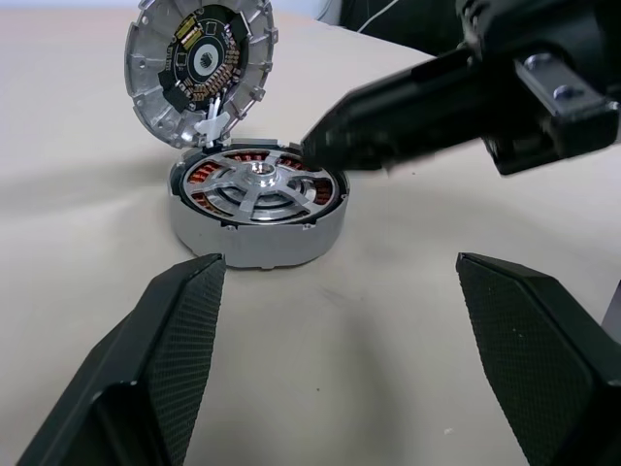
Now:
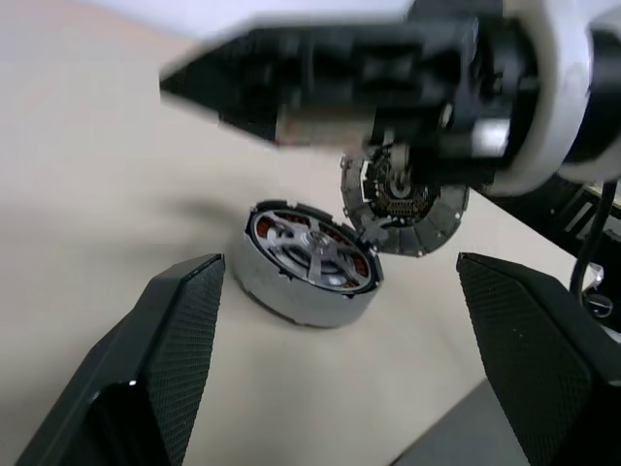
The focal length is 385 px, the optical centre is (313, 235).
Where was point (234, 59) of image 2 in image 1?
moved
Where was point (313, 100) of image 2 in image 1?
moved
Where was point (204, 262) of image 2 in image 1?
on the gripper
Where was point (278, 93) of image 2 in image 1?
moved
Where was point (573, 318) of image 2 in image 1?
on the gripper
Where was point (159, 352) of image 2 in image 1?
on the gripper
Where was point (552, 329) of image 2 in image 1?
on the gripper
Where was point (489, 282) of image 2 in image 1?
on the gripper
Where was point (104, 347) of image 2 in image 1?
on the gripper
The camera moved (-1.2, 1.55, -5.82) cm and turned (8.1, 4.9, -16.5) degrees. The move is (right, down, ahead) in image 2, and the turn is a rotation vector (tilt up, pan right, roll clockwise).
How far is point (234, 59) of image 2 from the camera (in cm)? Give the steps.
Same point in image 1: it moved, so can't triangulate
Depth by eye ≈ 9.7 cm
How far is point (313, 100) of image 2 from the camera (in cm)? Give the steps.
Same point in image 1: it moved, so can't triangulate
Depth by eye ≈ 10.0 cm
